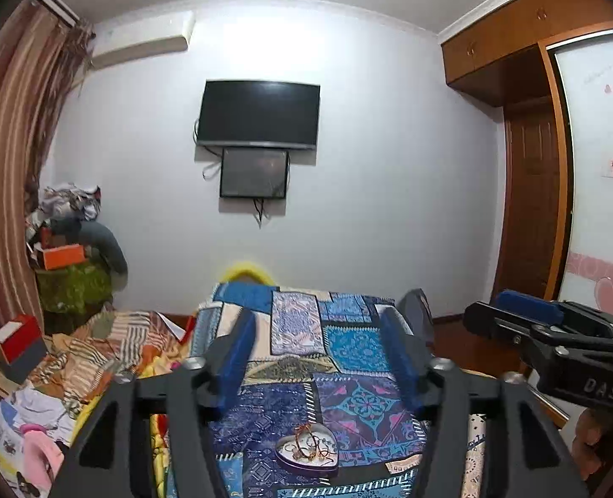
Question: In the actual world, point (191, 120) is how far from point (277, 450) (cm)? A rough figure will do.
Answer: The 3D distance between point (191, 120) and point (277, 450) comes to 170 cm.

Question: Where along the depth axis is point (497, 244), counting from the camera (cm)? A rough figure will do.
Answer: Point (497, 244) lies at roughly 185 cm from the camera.

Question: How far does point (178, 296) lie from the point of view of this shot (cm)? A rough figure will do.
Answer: The distance between the lens and point (178, 296) is 158 cm.

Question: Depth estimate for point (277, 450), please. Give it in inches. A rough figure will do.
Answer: Point (277, 450) is at a depth of 12 in.

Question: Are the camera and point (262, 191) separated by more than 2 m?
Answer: Nope.

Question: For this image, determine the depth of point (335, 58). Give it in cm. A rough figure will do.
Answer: Measured from the camera, point (335, 58) is 143 cm away.

